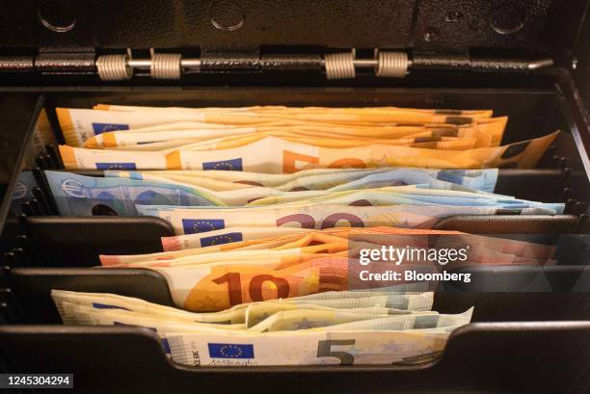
Regardless of how they appear in the image, the bigger of the stack of banknotes at (292, 224) and the coiled metal spring at (114, 67) is the stack of banknotes.
The coiled metal spring at (114, 67) and the stack of banknotes at (292, 224) sit about 8cm from each other.
